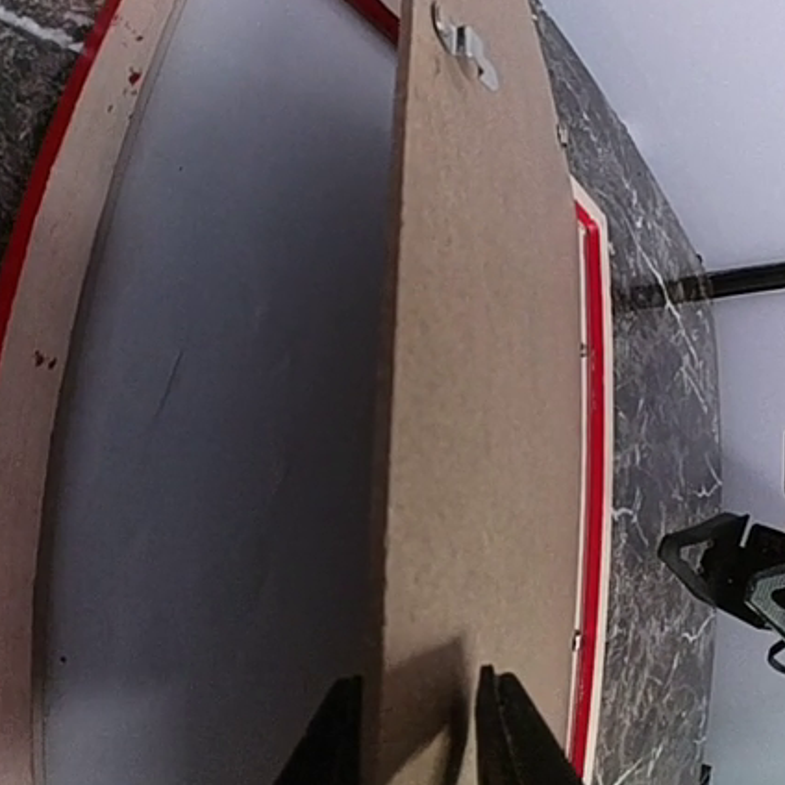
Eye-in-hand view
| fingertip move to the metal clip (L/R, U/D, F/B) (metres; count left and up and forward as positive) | (-0.007, +0.099, +0.073) |
